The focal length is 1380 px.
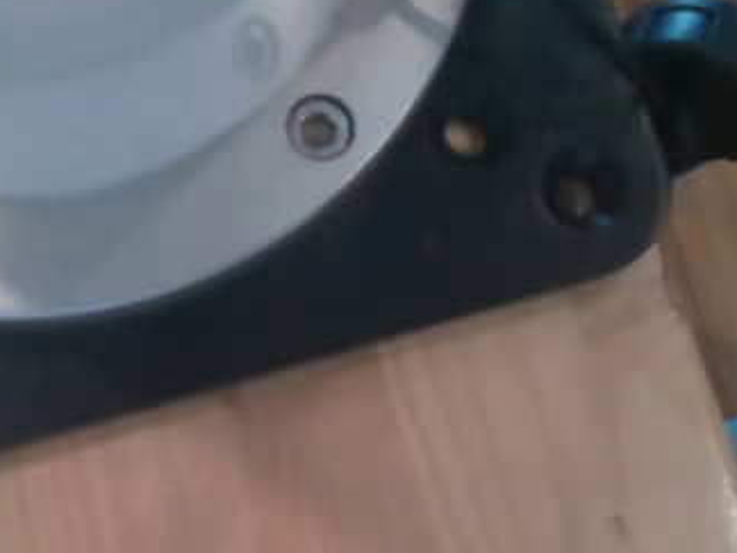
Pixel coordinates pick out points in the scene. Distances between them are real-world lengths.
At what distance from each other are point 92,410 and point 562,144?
74mm

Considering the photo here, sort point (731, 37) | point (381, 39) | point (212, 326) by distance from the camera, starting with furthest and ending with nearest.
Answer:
point (731, 37) → point (212, 326) → point (381, 39)

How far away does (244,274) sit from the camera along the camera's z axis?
17.1cm

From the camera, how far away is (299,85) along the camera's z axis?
0.14m

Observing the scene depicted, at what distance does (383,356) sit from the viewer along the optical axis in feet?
0.62

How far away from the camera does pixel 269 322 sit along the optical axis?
6.88 inches

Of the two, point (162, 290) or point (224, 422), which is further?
point (224, 422)

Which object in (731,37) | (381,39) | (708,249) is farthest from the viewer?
(708,249)

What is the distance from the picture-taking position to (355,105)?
169mm

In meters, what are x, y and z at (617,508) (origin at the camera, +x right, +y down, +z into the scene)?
(0.034, 0.032, 0.190)

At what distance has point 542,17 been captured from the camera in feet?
0.64

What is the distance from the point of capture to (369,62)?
0.16 metres

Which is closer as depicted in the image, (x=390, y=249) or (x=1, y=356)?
(x=1, y=356)

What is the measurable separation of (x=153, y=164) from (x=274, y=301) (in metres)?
0.04

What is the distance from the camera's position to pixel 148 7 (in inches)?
3.86

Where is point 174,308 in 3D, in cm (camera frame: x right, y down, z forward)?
(-2.4, 0.4, 17.1)

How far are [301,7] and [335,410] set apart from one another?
82 millimetres

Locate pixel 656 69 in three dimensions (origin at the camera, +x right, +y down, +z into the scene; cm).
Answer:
(4.0, -2.9, 19.7)

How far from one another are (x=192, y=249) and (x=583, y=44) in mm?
66

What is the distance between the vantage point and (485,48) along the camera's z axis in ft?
0.58

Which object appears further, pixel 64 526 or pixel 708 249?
pixel 708 249
